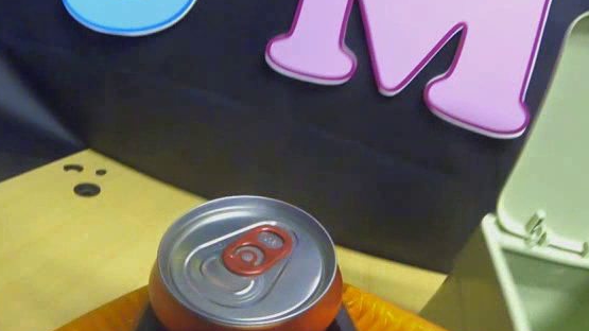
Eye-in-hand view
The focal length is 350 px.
Please report the distance between the lens and the spot at <33, 61>. (in mm) A rough figure will do. Tell me briefly.
Answer: It's roughly 508 mm from the lens.
I need to know if the spot at <317, 193> is closer than 1000 mm to the camera.
Answer: Yes.
Estimate the distance between the camera and the spot at <241, 199>. (in mm) A rough figure will do. Tell me briefly.
Answer: Roughly 116 mm from the viewpoint.
Between the spot at <3, 19> and the spot at <81, 285>, what's the distance (mm)? A rough figure will do. Tell me briefly.
Answer: That's roughly 582 mm.
How far from the camera would you say the spot at <207, 207> is (mm)? A rough figure will do. Tell me briefly.
Answer: I'd say 111 mm.
